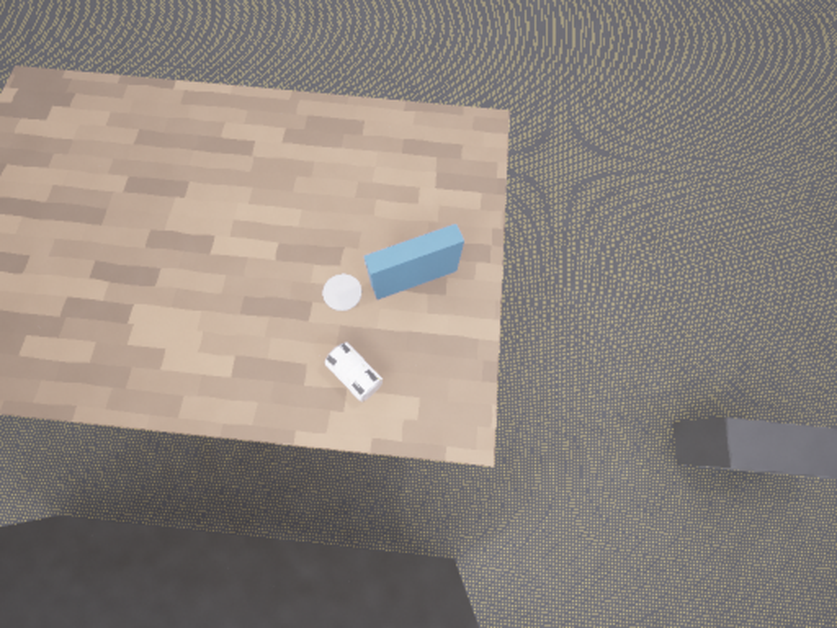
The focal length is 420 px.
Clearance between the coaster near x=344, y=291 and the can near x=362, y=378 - 91 mm
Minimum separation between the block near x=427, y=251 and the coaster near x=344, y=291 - 25 mm
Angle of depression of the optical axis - 73°
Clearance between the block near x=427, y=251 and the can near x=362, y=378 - 128 mm
